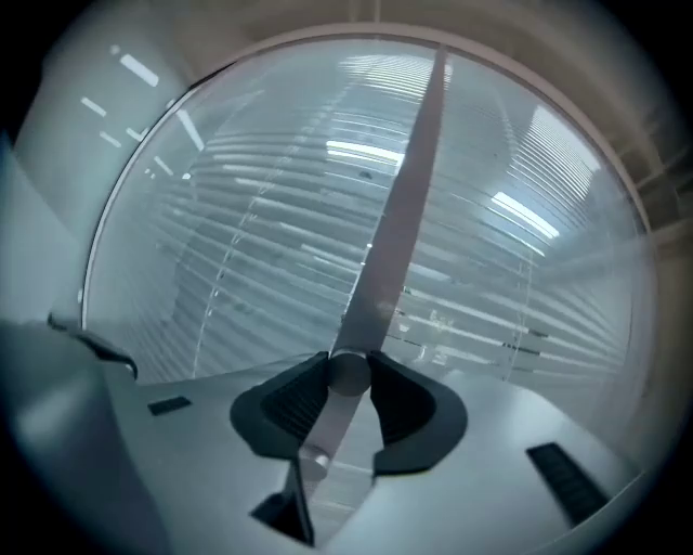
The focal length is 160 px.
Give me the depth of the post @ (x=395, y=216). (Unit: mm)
126mm.
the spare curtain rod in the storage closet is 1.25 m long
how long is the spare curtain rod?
1.25 m
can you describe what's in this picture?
a fisheye view past a gripper's dark fingers shows a long grey bar running up in front of pale horizontal blinds, with bright light reflections around.
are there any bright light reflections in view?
yes, there are
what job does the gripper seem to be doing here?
probably working the window blinds
